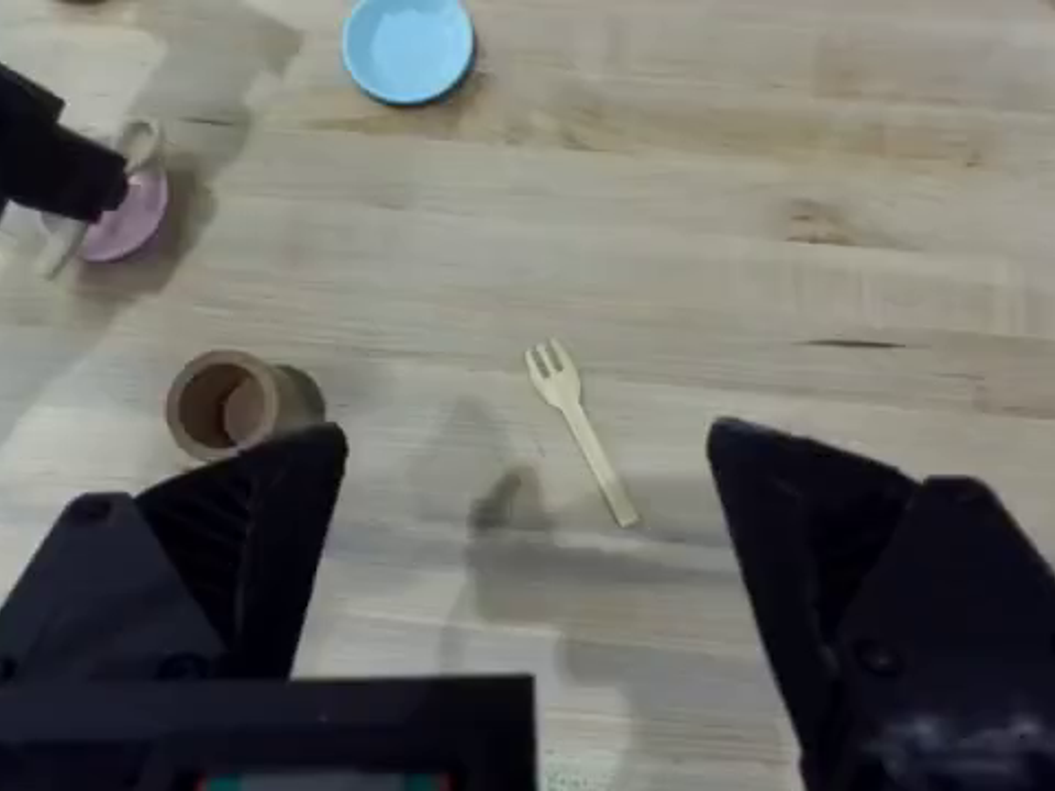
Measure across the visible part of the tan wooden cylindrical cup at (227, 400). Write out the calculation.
True size ≈ 8.3 cm
Edges: (168, 422), (304, 372)
Apparent size = √((304 − 168)² + (422 − 372)²) = 145 px
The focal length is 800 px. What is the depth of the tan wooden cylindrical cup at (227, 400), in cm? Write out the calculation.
Distance = focal length × true size ÷ apparent size = 800 × 8.3 ÷ 145 = 45.8 cm
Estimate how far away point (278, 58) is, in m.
0.49
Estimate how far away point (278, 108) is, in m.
0.49
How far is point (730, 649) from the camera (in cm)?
43.4
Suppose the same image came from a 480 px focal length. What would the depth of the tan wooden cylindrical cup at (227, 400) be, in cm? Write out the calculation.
Distance = focal length × true size ÷ apparent size = 480 × 8.3 ÷ 145 = 27.5 cm
